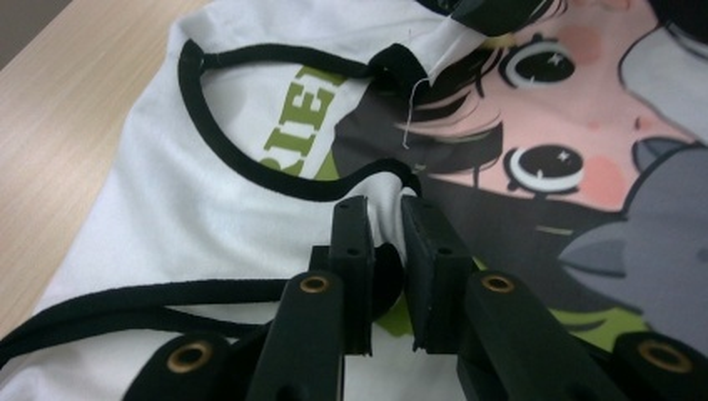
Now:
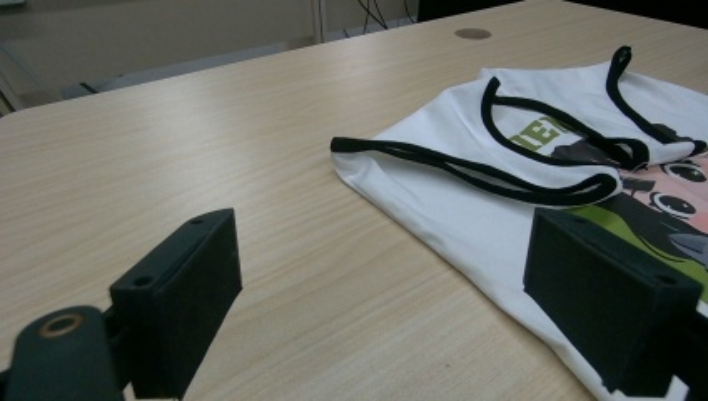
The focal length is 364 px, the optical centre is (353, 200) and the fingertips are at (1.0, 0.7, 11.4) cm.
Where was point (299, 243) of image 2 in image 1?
out of view
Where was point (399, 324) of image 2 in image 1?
out of view
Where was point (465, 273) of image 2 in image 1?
out of view
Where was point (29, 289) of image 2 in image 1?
out of view
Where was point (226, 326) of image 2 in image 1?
out of view
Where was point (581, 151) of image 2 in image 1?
[375, 111]
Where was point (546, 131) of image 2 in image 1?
[314, 96]
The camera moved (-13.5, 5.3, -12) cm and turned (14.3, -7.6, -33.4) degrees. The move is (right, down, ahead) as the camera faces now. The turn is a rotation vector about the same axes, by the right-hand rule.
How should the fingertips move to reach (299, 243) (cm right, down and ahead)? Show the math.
Match in image 1: out of view, so can't triangulate
Depth by eye ≈ 21.3 cm
Right of the camera = (x − centre x) × depth / focal length = (299 − 353) × 21.3 / 364 = -3.2 cm
Down from the camera = (y − centre y) × depth / focal length = (243 − 200) × 21.3 / 364 = 2.5 cm
From the fingertips = (right, down, depth) − fingertips = (-3.2, 2.5, 21.3) − (1.0, 0.7, 11.4) = (-4.2, 1.8, 9.9) cm
If I closed now, would that point be between the fingertips? no
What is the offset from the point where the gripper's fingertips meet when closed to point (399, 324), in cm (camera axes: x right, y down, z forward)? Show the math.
Match in image 1: out of view, so can't triangulate
Depth by eye ≈ 17.3 cm
Right of the camera = (x − centre x) × depth / focal length = (399 − 353) × 17.3 / 364 = 2.2 cm
Down from the camera = (y − centre y) × depth / focal length = (324 − 200) × 17.3 / 364 = 5.9 cm
From the fingertips = (right, down, depth) − fingertips = (2.2, 5.9, 17.3) − (1.0, 0.7, 11.4) = (1.2, 5.2, 5.9) cm
If I closed now, would that point be between the fingertips? no
